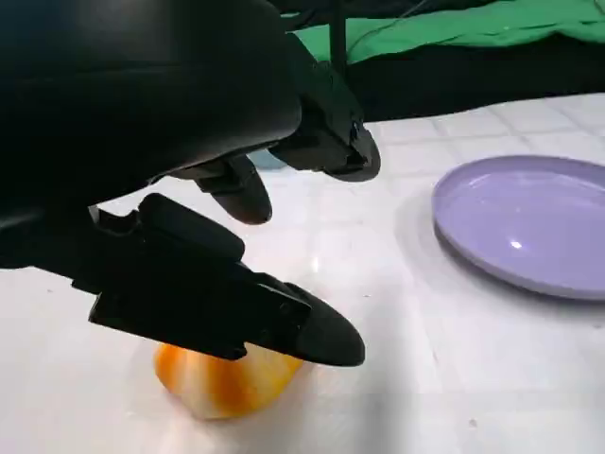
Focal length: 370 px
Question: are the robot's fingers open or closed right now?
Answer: open, with a gap between them

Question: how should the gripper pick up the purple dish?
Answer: pinch it gently by the rim and keep it level as you lift.

Question: How far is pixel [586, 307] from me, looking through this camera? Measure in cm. Digits only.
Answer: 25.8

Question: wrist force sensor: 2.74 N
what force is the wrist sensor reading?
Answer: 2.74 N

Question: How far away does the white table at [397, 264] sit from the point where this was shot? Measure in cm. Digits only.
Answer: 31.6

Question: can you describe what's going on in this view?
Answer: a dark robot hand reaches in from the left over a white surface with faint grid lines, partly hiding a yellow-orange object beneath it. a purple plate sits off to the right, and there's green and black fabric along the back.

